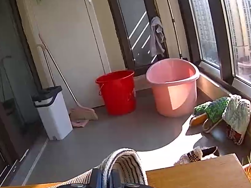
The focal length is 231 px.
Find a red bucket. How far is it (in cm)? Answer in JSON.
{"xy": [117, 91], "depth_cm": 188.3}
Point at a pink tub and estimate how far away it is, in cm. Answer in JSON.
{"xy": [174, 87], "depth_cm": 156.5}
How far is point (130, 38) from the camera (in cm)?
208.8
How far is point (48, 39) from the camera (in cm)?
202.1
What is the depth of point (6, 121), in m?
1.46
